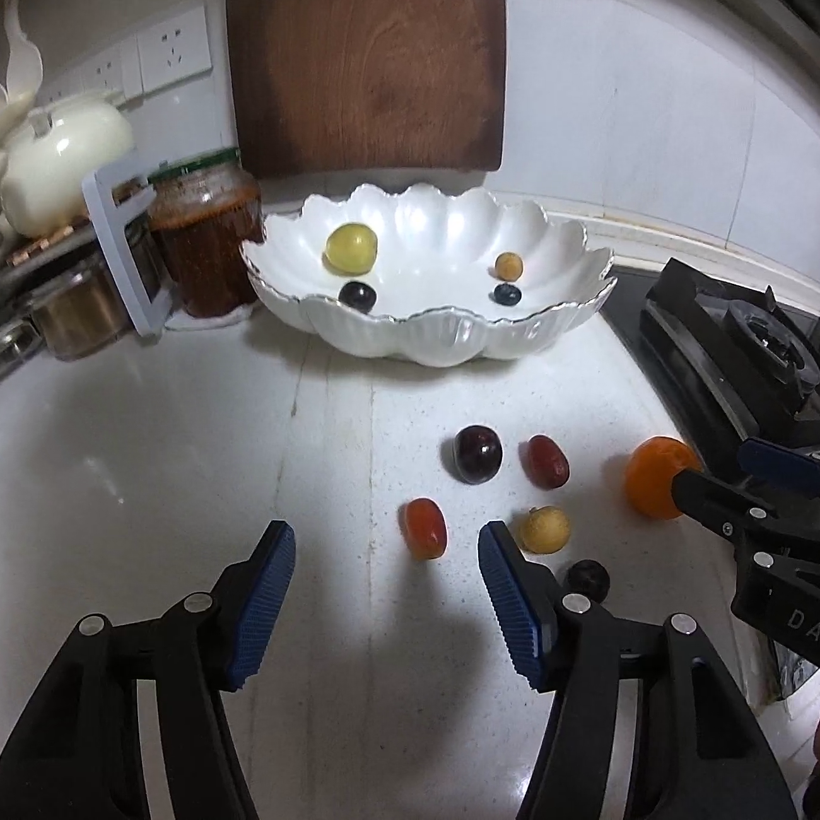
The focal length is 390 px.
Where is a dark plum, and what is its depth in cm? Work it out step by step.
Position in the image: (476, 453)
Edge pixels: (468, 426), (486, 481)
Span in the image = √((486 − 468)² + (481 − 426)²) = 58 px
Actual span ≈ 2.9 cm
Distance = focal length × actual span ÷ span in the image = 390 × 2.9 ÷ 58 = 19.5 cm
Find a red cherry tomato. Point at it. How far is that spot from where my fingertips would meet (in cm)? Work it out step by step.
Where the fingertips would meet: pixel (384, 529), depth ≈ 13.1 cm
Red cherry tomato: pixel (426, 527), depth ≈ 16.5 cm
Ahead = object depth − fingertip depth = 16.5 − 13.1 = 3.4 cm
Right of the fingertips ≈ 1.8 cm
Down from the fingertips ≈ 0.8 cm
Distance = √(ahead² + right² + down²) = √(3.4² + 1.8² + 0.8²) = 3.9 cm
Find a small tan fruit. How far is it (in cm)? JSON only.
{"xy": [509, 265], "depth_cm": 30.6}
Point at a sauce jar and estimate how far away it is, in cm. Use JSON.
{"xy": [205, 243], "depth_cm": 25.8}
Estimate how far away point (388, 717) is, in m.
0.121
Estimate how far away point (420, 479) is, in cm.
19.7
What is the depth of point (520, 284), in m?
0.311
